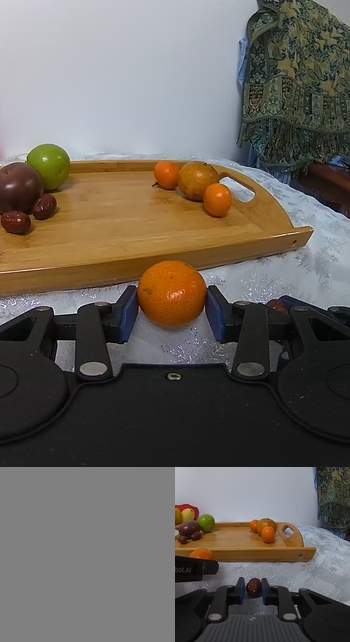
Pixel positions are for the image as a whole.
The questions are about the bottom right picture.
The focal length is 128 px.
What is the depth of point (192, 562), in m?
0.093
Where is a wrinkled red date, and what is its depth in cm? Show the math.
Pixel: (253, 588)
Edge pixels: (253, 577), (253, 597)
Size in pixels = 597 − 577 = 20 px
True size ≈ 2.1 cm
Depth = focal length × true size / size in pixels = 128 × 2.1 / 20 = 13.4 cm
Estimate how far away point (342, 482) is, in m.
0.529
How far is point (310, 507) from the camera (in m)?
0.711
